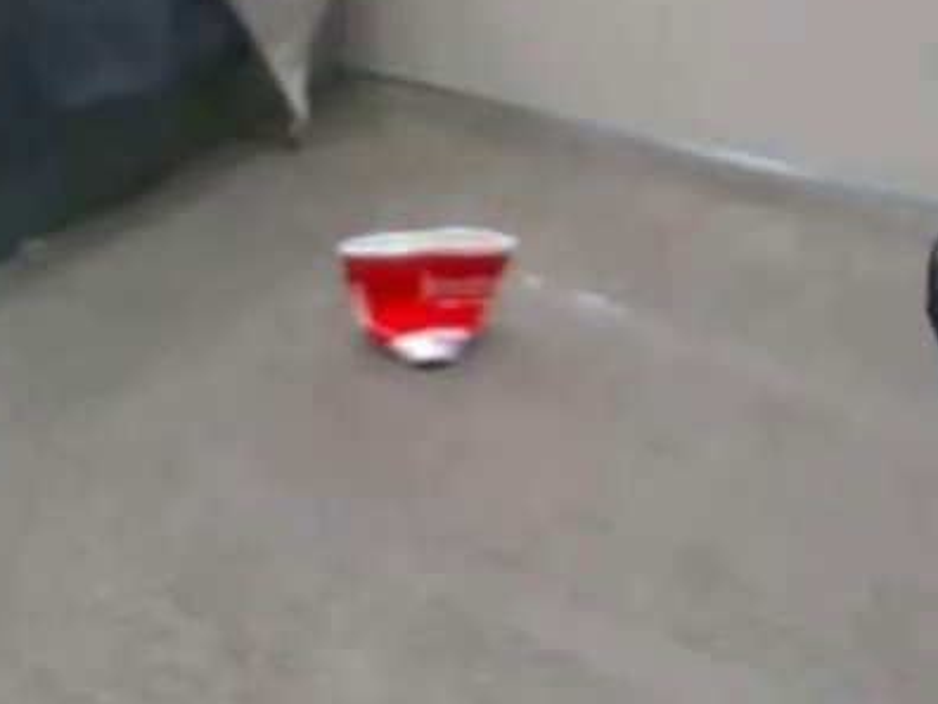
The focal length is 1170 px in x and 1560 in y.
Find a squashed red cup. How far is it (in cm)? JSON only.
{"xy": [425, 290], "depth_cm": 103.8}
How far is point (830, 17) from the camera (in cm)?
137.5
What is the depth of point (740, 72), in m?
1.443
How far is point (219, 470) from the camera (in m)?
0.908
